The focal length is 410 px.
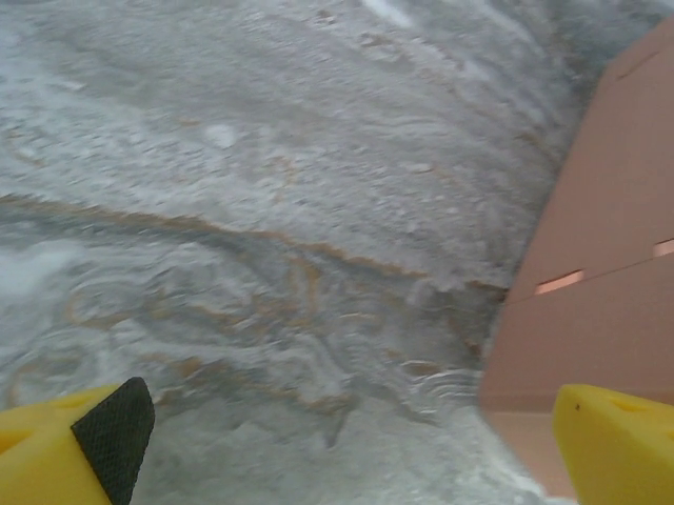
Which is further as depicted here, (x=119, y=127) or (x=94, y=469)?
(x=119, y=127)

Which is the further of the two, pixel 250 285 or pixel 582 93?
pixel 582 93

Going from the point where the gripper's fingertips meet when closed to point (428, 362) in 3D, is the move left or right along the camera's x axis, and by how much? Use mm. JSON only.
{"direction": "right", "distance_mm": 31}

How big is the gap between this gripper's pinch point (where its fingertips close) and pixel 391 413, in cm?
5.6

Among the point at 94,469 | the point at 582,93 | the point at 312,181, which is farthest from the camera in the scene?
the point at 582,93

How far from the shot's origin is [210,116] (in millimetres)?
157

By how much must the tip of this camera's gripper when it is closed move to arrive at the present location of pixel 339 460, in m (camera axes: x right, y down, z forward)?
(-0.002, 0.032, 0.040)

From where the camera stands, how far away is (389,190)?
17.2 centimetres

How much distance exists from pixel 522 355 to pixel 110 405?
0.124m

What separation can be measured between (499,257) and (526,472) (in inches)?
3.31

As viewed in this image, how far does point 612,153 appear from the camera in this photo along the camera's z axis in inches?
6.77

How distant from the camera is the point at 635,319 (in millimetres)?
108

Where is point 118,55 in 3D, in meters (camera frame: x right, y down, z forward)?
(-0.084, -0.074, 0.153)

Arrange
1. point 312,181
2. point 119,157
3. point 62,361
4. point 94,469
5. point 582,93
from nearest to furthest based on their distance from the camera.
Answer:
1. point 94,469
2. point 62,361
3. point 119,157
4. point 312,181
5. point 582,93

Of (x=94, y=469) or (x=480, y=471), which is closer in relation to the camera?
(x=94, y=469)

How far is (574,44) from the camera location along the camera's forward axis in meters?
0.249

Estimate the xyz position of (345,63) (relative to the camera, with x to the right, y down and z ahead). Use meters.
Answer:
(0.002, -0.086, 0.187)

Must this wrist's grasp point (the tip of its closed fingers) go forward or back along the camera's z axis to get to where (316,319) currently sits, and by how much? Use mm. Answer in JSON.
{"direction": "forward", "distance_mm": 52}

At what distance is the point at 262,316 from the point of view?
0.458 ft

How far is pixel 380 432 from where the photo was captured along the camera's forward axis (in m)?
0.139

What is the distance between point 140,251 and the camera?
0.134 metres

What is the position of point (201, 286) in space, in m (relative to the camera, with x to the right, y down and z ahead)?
(-0.046, 0.011, 0.136)

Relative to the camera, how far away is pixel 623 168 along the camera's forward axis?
0.157 m

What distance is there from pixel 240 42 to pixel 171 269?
10.2 centimetres

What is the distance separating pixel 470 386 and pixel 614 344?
0.190 ft

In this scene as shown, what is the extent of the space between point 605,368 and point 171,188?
0.144m

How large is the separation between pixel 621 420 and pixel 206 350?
10.9 cm
